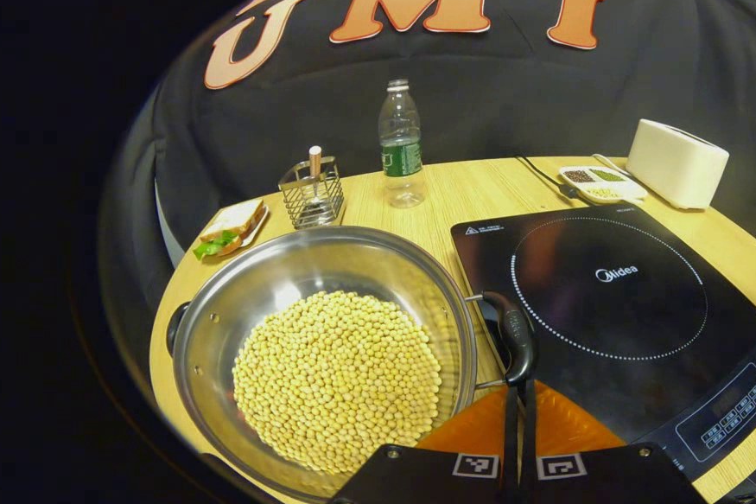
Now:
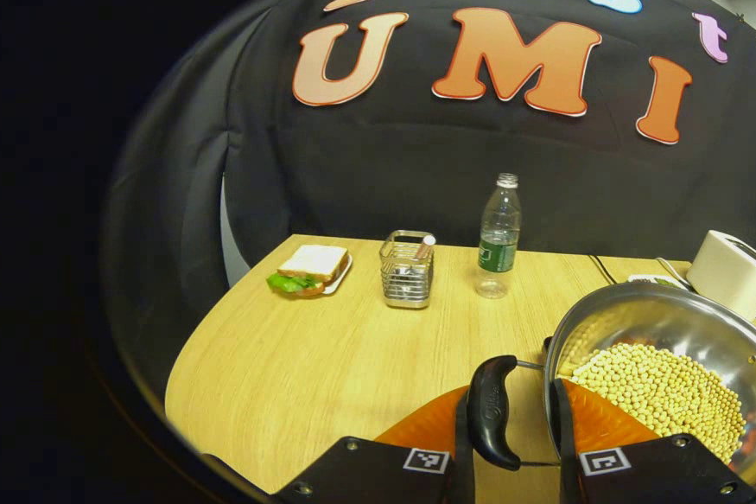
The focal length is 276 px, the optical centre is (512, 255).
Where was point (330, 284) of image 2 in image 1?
[247, 236]
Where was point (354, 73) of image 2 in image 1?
[257, 48]
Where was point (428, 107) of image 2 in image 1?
[328, 56]
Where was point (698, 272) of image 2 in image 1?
[636, 161]
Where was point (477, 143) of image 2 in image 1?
[379, 72]
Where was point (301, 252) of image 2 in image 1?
[221, 217]
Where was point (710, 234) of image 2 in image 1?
[642, 123]
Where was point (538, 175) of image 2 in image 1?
[447, 88]
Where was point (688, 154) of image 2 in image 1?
[609, 59]
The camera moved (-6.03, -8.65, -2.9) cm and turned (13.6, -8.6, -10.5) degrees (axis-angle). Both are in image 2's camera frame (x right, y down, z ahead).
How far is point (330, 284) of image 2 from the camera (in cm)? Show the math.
In image 1: (247, 236)
Lens distortion: too large to triangulate
Estimated depth: about 40.0 cm
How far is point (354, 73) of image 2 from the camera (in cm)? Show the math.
In image 1: (257, 48)
Lens distortion: too large to triangulate
Estimated depth: about 42.7 cm
